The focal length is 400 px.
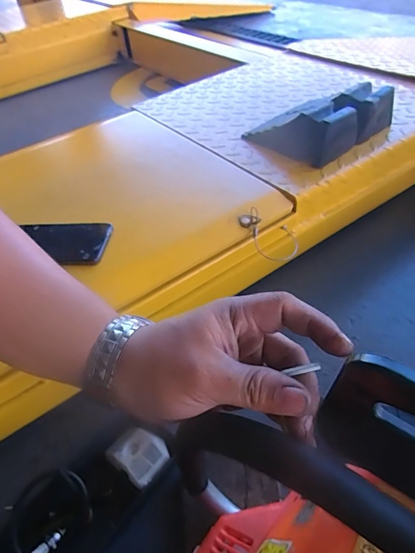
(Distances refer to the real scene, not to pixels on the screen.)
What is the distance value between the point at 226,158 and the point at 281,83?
338 millimetres

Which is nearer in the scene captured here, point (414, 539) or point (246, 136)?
point (414, 539)

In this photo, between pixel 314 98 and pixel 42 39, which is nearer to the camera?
pixel 314 98

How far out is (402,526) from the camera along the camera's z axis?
0.18 m

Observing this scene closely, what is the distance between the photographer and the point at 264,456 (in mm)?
217

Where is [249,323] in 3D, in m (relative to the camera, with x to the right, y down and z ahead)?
(0.025, 0.028, 0.240)

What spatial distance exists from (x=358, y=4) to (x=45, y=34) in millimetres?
1674

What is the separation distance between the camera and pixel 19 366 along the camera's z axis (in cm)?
27.8

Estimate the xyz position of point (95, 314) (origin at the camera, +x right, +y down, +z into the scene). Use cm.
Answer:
(-7.4, 2.5, 26.6)

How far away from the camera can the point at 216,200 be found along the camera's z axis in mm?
580

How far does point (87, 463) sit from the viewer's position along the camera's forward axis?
1.695ft

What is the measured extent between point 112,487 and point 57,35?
172.7 cm

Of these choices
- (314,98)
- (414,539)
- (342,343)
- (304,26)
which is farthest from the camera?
(304,26)

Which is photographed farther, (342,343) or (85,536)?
(85,536)

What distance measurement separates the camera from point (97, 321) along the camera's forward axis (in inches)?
10.35

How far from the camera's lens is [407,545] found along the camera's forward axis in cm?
18.2

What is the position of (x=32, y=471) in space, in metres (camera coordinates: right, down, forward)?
(-0.227, 0.252, 0.519)

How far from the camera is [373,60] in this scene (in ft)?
2.87

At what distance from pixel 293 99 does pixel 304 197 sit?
323 millimetres

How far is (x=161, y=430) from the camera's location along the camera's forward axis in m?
0.50

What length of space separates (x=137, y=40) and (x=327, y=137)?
4.296 feet

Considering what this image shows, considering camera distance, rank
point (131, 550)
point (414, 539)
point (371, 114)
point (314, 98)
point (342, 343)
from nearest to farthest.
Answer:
point (414, 539) → point (342, 343) → point (131, 550) → point (371, 114) → point (314, 98)

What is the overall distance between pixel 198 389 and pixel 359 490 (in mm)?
93
